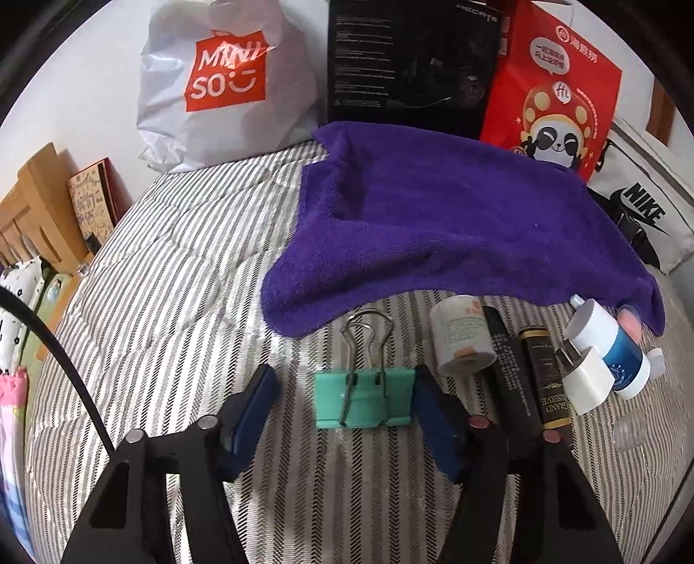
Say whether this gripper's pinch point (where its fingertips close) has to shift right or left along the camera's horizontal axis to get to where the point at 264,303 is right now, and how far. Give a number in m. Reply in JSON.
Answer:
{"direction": "left", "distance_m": 0.039}

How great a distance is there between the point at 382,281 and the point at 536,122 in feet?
1.115

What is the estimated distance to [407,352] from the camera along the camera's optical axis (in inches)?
5.16

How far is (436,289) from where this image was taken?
0.153 m

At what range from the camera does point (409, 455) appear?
0.328 ft

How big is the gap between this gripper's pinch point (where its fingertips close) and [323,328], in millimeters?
24

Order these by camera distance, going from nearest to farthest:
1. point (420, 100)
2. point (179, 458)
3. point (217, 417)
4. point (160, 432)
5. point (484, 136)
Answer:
point (179, 458)
point (217, 417)
point (160, 432)
point (420, 100)
point (484, 136)

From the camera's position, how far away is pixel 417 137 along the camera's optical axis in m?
0.250

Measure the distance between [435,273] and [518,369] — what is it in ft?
0.231

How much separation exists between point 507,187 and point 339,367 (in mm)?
276

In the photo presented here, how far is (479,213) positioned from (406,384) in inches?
6.84

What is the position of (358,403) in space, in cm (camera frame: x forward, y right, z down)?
(10.6, 0.6, 4.3)

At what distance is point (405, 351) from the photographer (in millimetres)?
132

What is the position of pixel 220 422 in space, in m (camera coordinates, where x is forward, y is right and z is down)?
(0.073, -0.039, 0.039)

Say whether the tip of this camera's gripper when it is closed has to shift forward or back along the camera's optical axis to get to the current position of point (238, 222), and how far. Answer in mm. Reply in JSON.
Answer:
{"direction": "forward", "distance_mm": 64}

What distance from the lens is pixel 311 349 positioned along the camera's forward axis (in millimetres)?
132

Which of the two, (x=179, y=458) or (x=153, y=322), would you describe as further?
(x=153, y=322)

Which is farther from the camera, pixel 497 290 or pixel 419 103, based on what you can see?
pixel 419 103

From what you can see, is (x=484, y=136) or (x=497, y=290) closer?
(x=497, y=290)

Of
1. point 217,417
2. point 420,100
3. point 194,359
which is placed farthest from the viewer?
point 420,100

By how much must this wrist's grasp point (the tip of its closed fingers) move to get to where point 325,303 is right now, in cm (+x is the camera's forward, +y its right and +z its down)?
(0.7, -0.9, -3.4)

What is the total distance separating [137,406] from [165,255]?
0.392 feet

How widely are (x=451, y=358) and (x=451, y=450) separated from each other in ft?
0.155

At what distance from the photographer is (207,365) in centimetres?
12.3

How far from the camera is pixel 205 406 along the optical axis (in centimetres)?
11.0

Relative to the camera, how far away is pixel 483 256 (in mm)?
130

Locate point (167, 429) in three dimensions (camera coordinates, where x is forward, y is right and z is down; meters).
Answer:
(0.099, -0.086, 0.063)
